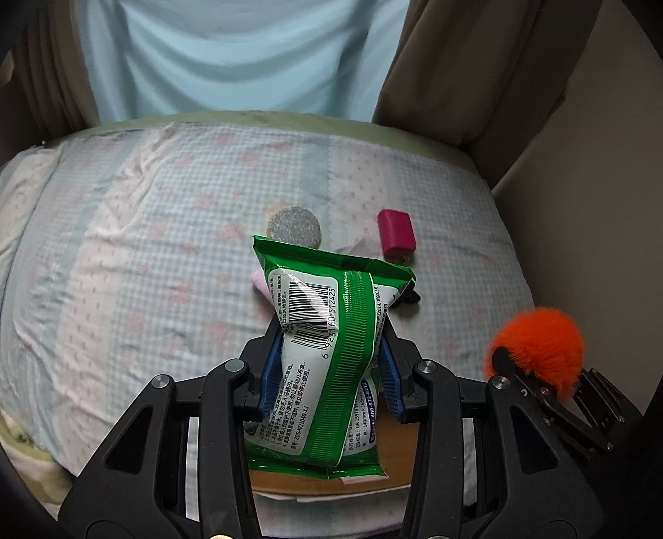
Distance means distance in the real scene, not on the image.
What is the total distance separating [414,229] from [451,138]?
1.480 ft

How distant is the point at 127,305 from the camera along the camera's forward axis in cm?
35.2

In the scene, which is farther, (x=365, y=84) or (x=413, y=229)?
(x=365, y=84)

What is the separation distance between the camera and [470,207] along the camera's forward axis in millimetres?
647

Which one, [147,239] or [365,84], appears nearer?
[147,239]

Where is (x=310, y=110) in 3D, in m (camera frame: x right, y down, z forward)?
(-0.084, -0.574, 0.889)

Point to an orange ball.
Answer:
(539, 348)

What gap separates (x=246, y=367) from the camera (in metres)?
0.073

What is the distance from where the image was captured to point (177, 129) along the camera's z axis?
560mm

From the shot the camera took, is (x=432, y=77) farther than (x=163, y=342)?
Yes

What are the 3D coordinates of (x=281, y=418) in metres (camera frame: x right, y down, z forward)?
(-0.018, 0.057, 0.076)

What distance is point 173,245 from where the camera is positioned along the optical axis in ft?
1.401

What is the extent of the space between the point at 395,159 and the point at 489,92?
1.307 ft

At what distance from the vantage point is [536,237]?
0.649 m

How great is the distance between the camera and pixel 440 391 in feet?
0.206

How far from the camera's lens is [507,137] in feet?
2.195

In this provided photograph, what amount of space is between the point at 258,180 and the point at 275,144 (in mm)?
133

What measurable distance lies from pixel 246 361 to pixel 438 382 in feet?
0.206
